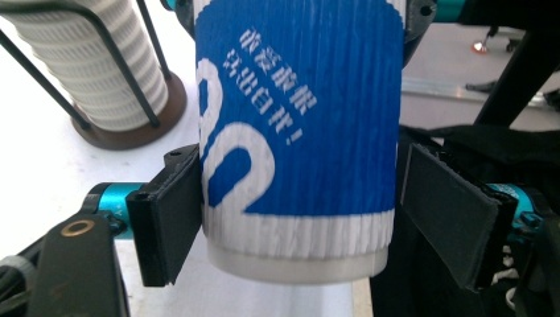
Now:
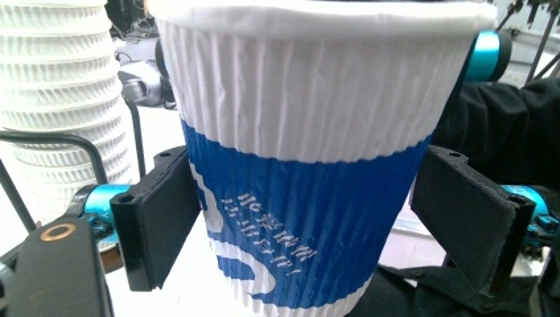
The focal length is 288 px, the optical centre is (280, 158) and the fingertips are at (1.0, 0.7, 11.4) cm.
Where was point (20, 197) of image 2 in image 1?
[46, 78]
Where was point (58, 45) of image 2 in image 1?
out of view
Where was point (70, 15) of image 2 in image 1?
out of view
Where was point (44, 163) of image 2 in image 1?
[51, 38]
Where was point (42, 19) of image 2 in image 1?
out of view
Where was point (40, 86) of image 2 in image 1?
out of view
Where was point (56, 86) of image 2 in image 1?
out of view
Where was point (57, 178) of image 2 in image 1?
[71, 55]
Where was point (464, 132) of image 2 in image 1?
out of view
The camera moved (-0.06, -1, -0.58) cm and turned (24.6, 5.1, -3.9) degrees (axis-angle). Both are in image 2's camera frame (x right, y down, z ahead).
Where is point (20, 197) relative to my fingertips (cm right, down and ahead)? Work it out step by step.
Match in image 1: (46, 78)
Lens distortion: small, but there's too little parallax to triangulate reliably
Estimated depth ≈ 21.3 cm
Right of the camera ≈ -19.5 cm
Down from the camera ≈ 2.9 cm
From the fingertips = (right, down, depth) - fingertips = (-19.5, 2.9, 21.3) - (1.0, 0.7, 11.4) = (-20.5, 2.2, 9.9) cm
Between the fingers? no
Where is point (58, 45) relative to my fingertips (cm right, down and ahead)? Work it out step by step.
Match in image 1: out of view, so can't triangulate
Estimated depth ≈ 16.4 cm
Right of the camera ≈ -12.8 cm
Down from the camera ≈ -6.5 cm
From the fingertips = (right, down, depth) - fingertips = (-12.8, -6.5, 16.4) - (1.0, 0.7, 11.4) = (-13.8, -7.2, 5.0) cm
Between the fingers? no
